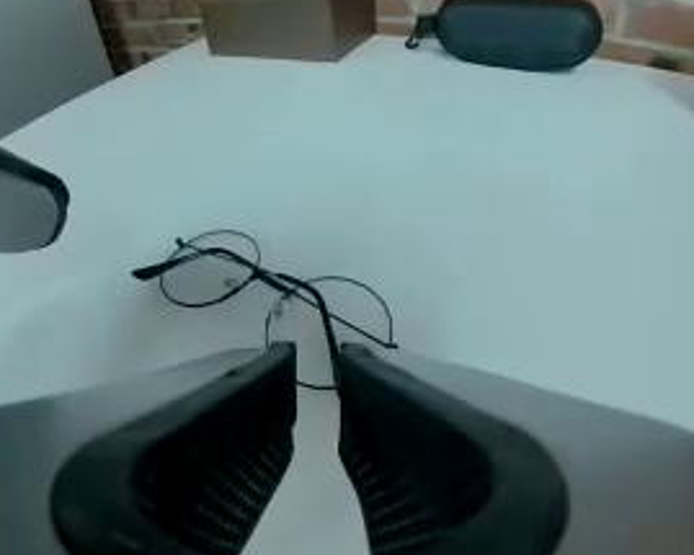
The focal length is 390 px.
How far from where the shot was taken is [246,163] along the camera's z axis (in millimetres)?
270

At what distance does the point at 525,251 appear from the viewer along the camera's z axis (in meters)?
0.199

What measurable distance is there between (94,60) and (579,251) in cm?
84.6

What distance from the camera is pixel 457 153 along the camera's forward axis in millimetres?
255

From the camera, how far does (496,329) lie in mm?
175

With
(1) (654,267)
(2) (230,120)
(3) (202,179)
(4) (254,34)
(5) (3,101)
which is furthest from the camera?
(5) (3,101)

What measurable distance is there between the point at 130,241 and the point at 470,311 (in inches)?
7.95

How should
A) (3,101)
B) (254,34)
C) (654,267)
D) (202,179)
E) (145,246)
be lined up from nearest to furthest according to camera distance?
(654,267), (145,246), (202,179), (254,34), (3,101)

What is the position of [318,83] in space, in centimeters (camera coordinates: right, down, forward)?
(-2.6, -18.7, 34.8)

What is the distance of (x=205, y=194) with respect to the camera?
0.252m

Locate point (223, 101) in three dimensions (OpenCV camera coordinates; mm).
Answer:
(-122, -167, 340)

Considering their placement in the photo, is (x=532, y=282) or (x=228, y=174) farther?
(x=228, y=174)

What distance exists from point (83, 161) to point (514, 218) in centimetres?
34.4

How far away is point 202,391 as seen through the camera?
0.087 metres

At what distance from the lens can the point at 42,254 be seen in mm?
224

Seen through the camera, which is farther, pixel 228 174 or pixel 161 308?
pixel 228 174

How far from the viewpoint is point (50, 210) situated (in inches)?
4.66

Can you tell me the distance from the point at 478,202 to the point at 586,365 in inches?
4.23

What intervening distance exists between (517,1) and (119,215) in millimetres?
390

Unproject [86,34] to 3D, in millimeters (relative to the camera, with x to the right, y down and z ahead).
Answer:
(-512, -441, 555)

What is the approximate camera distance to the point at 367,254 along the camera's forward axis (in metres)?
0.209

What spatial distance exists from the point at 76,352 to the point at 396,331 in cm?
15.9

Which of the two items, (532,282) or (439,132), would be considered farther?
(439,132)
